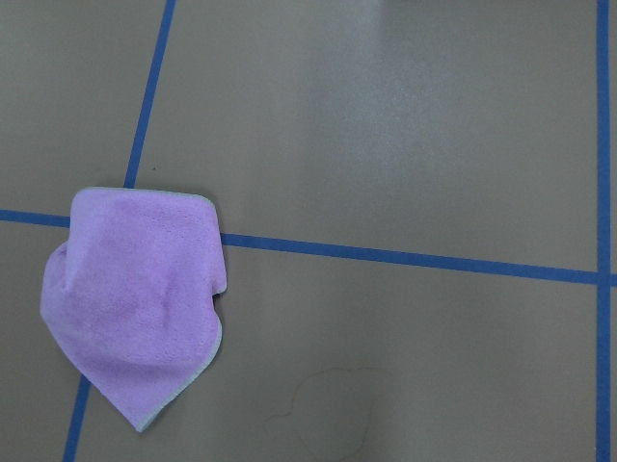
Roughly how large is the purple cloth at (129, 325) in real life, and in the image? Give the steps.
Real size ≈ 17.5 cm
Edges: (121, 413), (143, 191)
Size in pixels = sqrt((143 - 121)^2 + (413 - 191)^2) = 223 px
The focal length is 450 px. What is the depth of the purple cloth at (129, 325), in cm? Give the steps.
Distance from the camera = focal length * real size / size in pixels = 450 * 17.5 / 223 = 35.3 cm
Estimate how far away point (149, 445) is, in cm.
35.2
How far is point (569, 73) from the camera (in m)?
0.38
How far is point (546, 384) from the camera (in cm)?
33.2
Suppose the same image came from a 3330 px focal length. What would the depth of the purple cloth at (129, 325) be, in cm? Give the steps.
Distance from the camera = focal length * real size / size in pixels = 3330 * 17.5 / 223 = 261.3 cm
